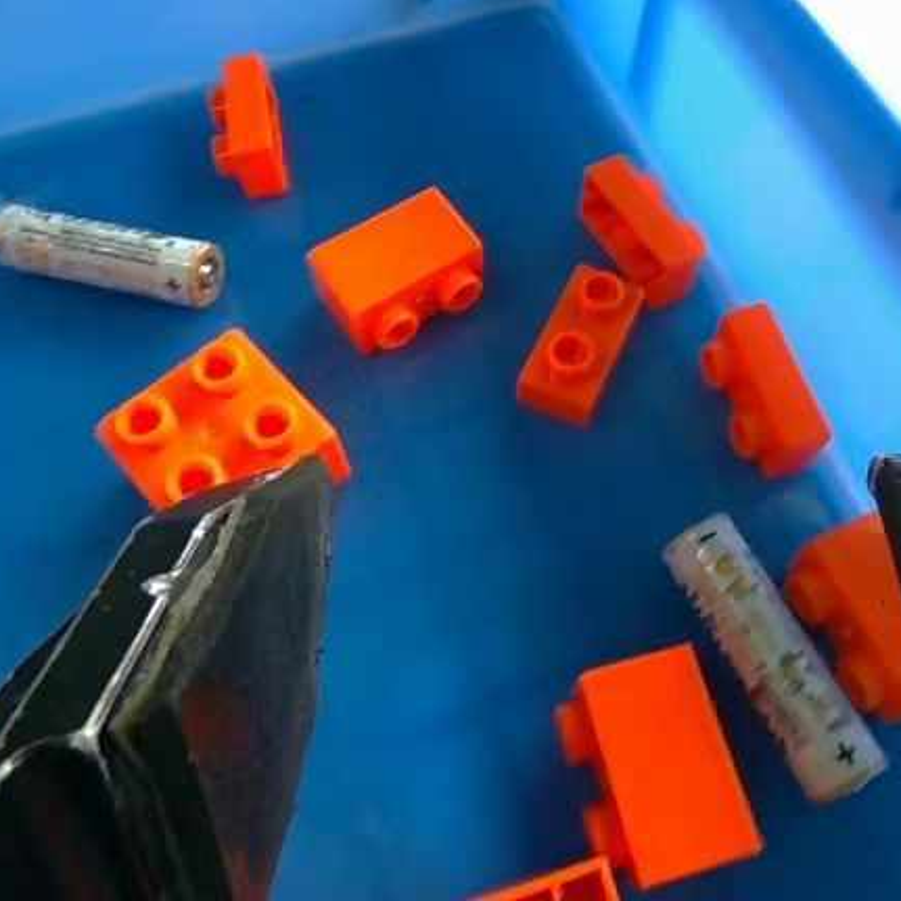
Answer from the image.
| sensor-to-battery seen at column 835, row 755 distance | 12.6 centimeters. |
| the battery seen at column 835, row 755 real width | 1.3 centimeters. |
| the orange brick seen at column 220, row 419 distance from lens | 14.3 centimeters. |
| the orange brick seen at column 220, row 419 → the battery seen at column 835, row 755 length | 11.4 centimeters. |
